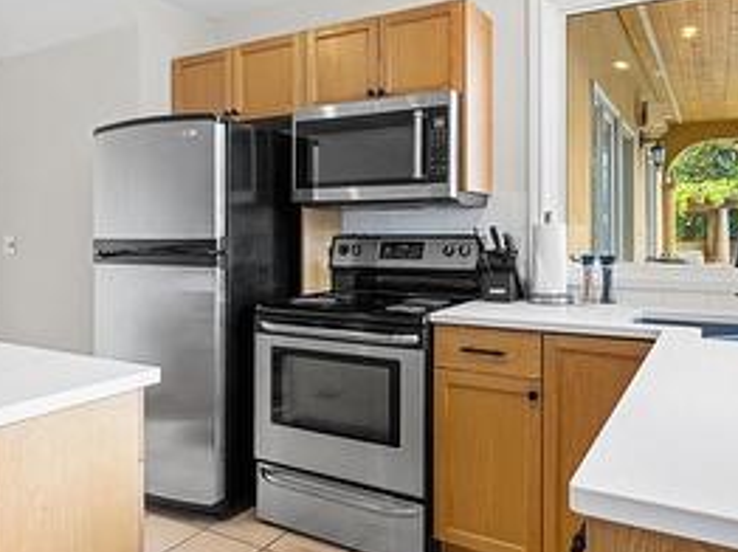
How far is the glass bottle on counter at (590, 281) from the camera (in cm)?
248.6
